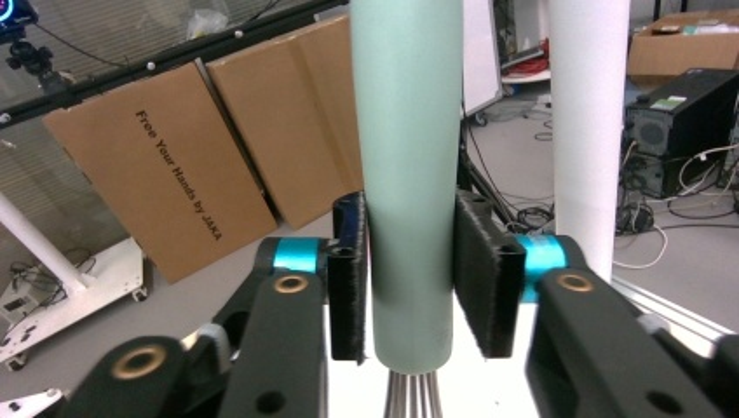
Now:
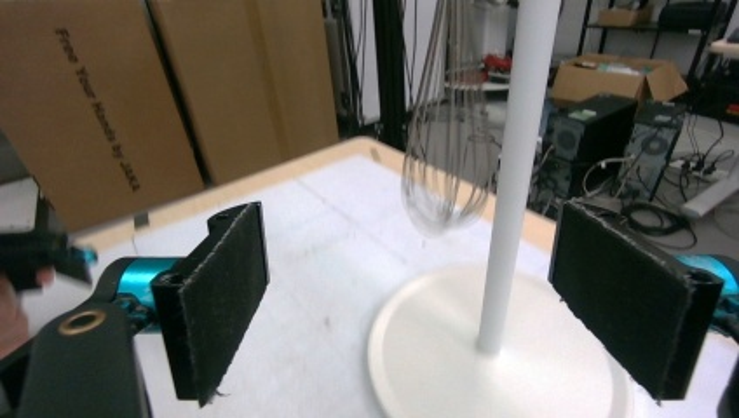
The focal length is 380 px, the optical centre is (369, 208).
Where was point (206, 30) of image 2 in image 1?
[259, 84]
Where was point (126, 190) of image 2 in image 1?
[210, 240]
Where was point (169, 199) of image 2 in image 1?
[248, 242]
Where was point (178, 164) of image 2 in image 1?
[251, 209]
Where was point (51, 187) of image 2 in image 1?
[150, 247]
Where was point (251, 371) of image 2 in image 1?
out of view
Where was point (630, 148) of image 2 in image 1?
[736, 133]
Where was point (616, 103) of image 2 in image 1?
[710, 81]
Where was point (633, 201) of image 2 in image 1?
out of view
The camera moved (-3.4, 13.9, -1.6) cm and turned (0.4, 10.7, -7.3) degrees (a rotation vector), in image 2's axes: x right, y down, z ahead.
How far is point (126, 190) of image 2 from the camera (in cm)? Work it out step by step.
Match in image 1: (210, 240)
Lens distortion: small
Corrected for the turn = (210, 240) rotated by (-0.4, -10.7, 7.3) degrees = (115, 219)
Disparity in y = 219 - 190 = 29 px
Pixels from centre = 219 - 208 = 11 px
Depth = (focal length × move down - pixels from centre × move ahead) / disparity = (380 × 13.9 - 11 × (-1.6)) / 29 = (5282 - (-17.6)) / 29 = 5299.6 / 29 = 182.7 cm
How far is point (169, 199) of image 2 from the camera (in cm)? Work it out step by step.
Match in image 1: (248, 242)
Lens distortion: small
Corrected for the turn = (248, 242) rotated by (-0.4, -10.7, 7.3) degrees = (160, 226)
Disparity in y = 226 - 199 = 27 px
Pixels from centre = 226 - 208 = 18 px
Depth = (focal length × move down - pixels from centre × move ahead) / disparity = (380 × 13.9 - 18 × (-1.6)) / 27 = (5282 - (-28.8)) / 27 = 5310.8 / 27 = 196.7 cm
